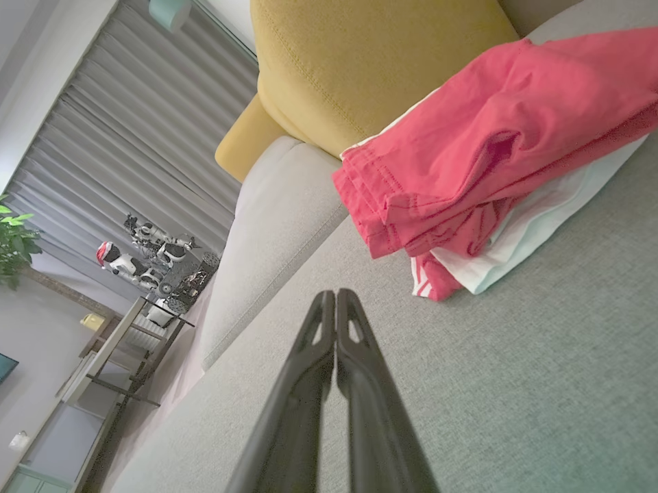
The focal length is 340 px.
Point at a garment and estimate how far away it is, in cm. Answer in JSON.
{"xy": [510, 157], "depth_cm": 16.5}
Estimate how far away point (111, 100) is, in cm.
317.7
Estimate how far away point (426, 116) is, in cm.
23.8
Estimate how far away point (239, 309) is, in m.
0.717
